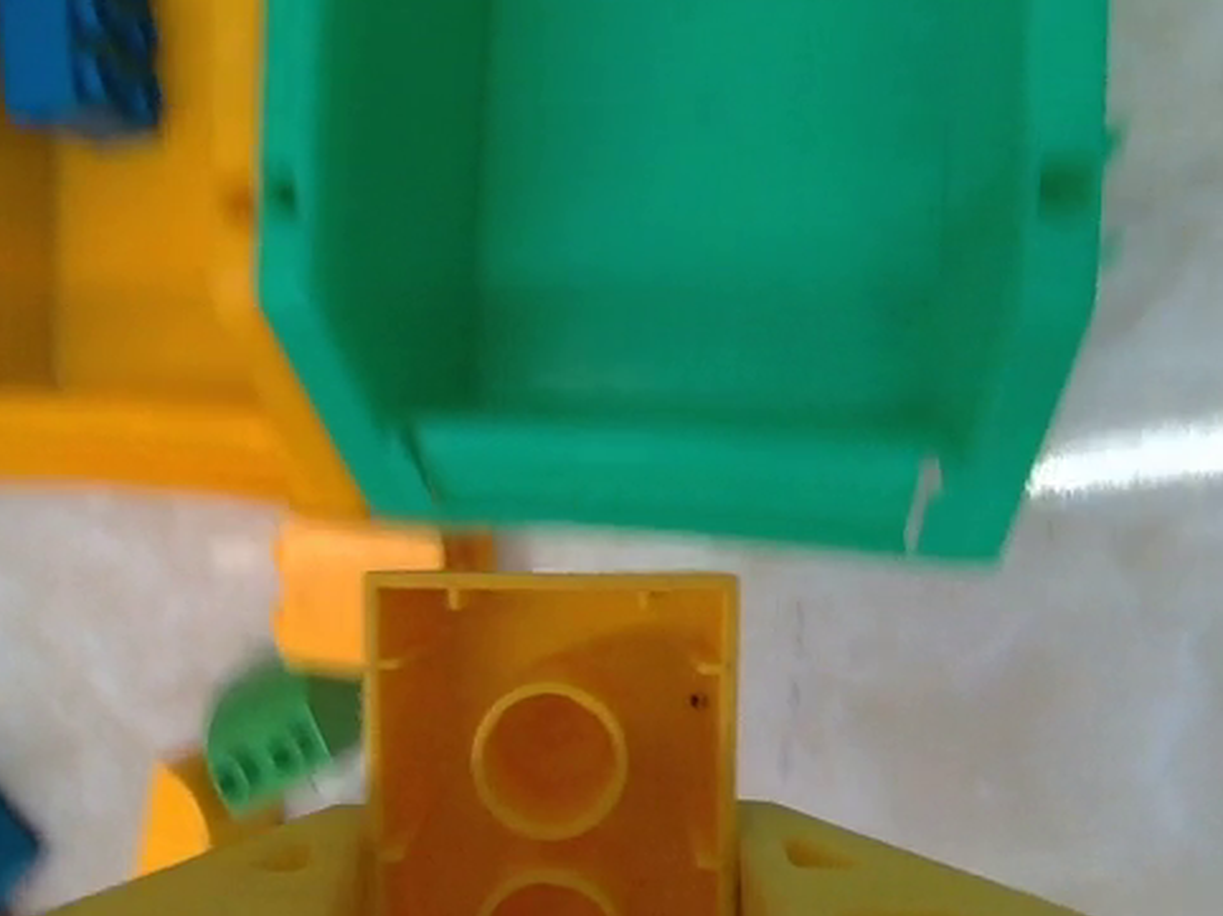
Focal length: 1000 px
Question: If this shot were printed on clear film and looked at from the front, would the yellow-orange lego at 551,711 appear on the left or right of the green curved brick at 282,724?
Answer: right

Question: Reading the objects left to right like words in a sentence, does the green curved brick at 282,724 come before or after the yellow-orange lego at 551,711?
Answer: before

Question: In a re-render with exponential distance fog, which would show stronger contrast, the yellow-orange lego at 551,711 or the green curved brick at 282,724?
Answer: the yellow-orange lego

